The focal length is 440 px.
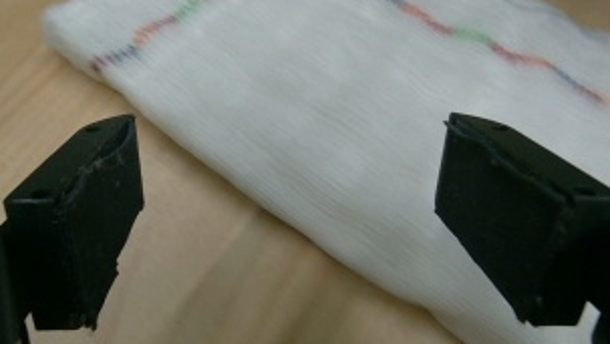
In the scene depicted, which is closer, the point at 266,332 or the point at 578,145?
the point at 266,332

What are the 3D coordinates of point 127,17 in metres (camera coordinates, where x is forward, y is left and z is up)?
(0.162, 0.069, 0.060)

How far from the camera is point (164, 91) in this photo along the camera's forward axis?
149mm

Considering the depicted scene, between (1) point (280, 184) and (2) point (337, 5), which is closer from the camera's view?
(1) point (280, 184)

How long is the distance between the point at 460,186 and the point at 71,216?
0.07 meters

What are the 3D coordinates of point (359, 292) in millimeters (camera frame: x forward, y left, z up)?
(131, -15, -35)

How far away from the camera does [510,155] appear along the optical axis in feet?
0.25

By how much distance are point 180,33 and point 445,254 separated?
12.0 cm

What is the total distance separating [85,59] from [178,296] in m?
0.09

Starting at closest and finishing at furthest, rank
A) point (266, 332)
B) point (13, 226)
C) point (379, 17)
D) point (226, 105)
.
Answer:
point (13, 226), point (266, 332), point (226, 105), point (379, 17)

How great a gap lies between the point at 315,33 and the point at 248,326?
0.353 ft

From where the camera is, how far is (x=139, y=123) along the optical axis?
14.7 cm

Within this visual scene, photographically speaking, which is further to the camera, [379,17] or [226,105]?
[379,17]

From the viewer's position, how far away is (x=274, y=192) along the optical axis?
0.451 ft

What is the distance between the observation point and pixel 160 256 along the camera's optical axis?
0.13 metres

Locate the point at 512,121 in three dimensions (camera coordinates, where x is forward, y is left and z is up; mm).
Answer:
(157, -71, 18)

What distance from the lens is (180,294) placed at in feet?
0.41

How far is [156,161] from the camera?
141mm

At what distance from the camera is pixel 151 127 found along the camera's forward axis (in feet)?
0.48

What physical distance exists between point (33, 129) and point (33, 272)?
0.312ft

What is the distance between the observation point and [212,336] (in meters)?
0.12

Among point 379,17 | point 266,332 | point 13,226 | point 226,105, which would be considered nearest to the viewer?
point 13,226

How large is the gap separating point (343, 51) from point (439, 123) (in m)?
0.04
